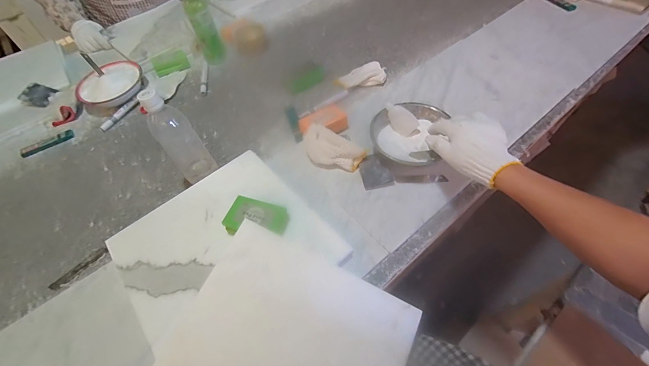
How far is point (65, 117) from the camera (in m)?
0.739
